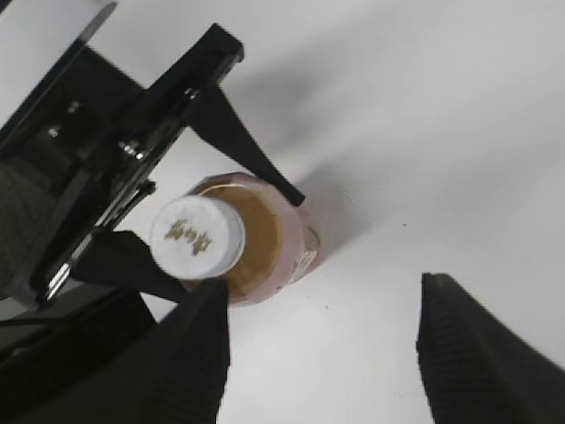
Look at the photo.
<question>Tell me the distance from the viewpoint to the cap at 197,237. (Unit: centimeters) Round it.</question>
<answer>18 centimetres.</answer>
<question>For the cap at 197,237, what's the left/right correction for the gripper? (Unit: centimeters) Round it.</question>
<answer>Left: 4 centimetres.</answer>
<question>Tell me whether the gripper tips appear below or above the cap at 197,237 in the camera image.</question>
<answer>Below.</answer>
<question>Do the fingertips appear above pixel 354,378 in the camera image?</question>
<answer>Yes.</answer>
